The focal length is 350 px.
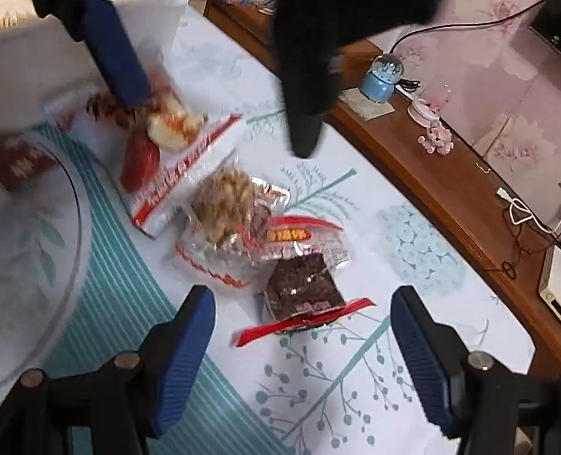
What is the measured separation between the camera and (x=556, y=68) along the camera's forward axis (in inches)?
27.74

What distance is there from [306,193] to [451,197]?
2.374 ft

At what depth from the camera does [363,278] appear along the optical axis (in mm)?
223

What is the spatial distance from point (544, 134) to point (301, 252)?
1062 mm

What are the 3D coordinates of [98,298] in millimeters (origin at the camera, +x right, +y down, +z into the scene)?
(-96, 39, 163)

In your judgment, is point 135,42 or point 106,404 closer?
point 106,404

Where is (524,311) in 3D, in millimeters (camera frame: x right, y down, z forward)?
(613, 229, 711)

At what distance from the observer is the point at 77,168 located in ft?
0.659

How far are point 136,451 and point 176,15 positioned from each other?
0.820 ft

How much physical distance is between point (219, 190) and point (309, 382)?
0.381 feet

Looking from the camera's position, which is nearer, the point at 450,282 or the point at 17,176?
the point at 17,176

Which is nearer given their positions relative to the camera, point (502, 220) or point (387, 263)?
point (387, 263)

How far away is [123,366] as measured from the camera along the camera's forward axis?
0.075m

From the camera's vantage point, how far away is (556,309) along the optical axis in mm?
694

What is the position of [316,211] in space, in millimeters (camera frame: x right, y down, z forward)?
(25, -11, 244)

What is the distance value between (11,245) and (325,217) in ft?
0.680

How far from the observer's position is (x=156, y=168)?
185 millimetres

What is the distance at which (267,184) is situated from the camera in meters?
0.243

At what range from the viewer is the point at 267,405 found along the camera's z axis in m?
0.160

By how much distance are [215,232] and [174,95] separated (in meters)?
0.084

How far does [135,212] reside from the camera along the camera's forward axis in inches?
7.32

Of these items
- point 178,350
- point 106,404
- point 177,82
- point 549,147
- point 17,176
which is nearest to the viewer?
point 106,404

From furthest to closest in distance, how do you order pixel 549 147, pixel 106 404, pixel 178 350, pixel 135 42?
pixel 549 147 > pixel 135 42 > pixel 178 350 > pixel 106 404
